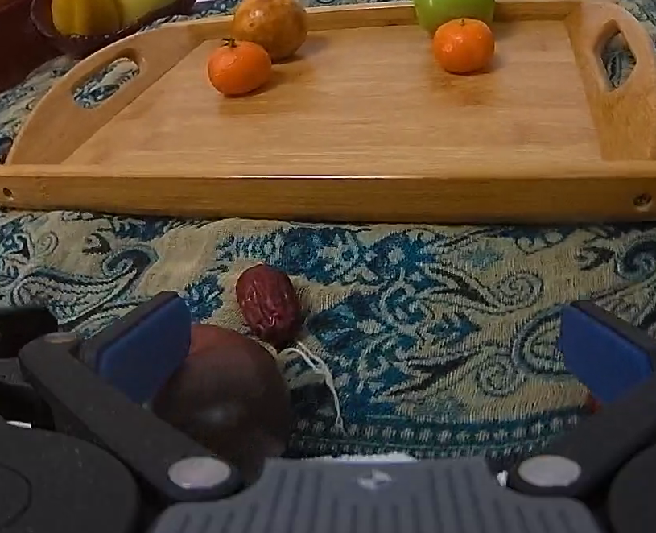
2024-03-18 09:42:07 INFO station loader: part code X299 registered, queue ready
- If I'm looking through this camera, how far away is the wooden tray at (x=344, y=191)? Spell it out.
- Ten inches
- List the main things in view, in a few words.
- Tray, assorted fruit, patterned cloth, gripper
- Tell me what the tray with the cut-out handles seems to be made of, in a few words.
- Light-coloured wood or bamboo
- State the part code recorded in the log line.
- The part code recorded is X299.
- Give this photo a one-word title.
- Fruit
